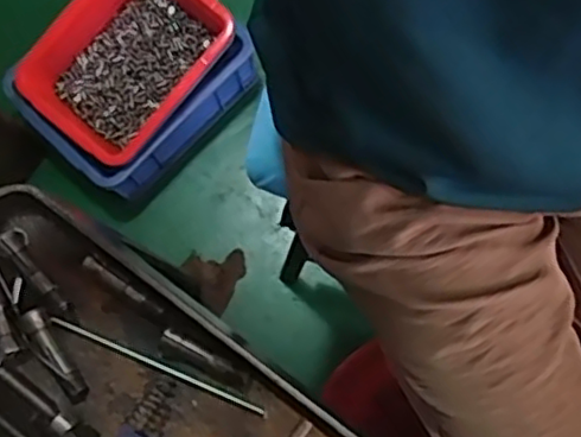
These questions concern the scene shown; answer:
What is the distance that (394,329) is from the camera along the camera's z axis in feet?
1.516

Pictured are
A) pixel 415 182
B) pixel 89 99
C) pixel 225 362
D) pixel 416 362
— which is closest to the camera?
pixel 415 182

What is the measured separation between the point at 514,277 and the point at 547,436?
0.096 m

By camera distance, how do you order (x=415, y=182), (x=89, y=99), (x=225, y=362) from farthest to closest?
(x=89, y=99), (x=225, y=362), (x=415, y=182)

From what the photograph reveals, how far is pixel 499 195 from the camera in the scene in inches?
16.16

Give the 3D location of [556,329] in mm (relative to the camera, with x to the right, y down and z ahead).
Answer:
(166, 69, 451)

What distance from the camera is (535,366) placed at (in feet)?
1.421

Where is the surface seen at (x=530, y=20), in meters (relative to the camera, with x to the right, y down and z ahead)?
(0.095, -0.078, 0.287)

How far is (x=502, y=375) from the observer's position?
432 mm

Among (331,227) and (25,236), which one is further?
(25,236)

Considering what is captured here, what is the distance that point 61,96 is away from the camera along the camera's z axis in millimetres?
1265

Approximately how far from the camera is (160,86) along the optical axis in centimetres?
125.2

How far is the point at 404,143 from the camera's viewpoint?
376 mm

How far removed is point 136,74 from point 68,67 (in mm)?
118

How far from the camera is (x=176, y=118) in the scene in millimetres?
1209

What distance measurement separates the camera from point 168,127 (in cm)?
120.9

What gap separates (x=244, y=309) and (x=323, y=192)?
0.852 meters

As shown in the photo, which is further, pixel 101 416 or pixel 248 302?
pixel 248 302

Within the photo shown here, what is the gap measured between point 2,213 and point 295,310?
2.422 ft

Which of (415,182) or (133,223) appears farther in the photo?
(133,223)

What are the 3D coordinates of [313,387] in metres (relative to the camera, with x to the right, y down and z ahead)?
(0.039, 0.286, 1.236)

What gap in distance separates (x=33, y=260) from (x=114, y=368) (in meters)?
0.112

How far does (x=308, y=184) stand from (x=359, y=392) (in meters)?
0.486
